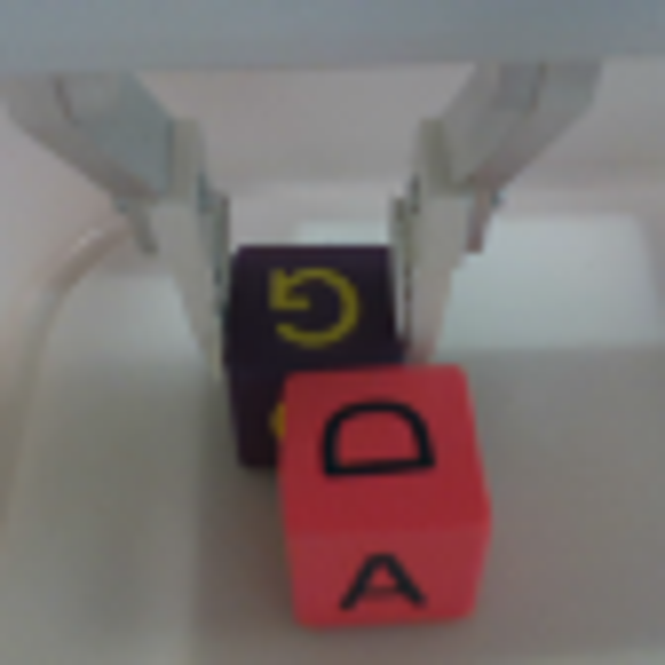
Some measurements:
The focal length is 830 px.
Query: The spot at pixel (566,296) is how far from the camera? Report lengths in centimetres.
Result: 23
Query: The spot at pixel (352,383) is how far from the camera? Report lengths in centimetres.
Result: 16
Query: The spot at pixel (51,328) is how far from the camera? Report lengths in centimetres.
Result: 21
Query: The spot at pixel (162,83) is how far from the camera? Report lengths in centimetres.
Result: 22
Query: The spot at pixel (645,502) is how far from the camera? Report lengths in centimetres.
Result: 18
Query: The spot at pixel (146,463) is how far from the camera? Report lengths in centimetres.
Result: 19
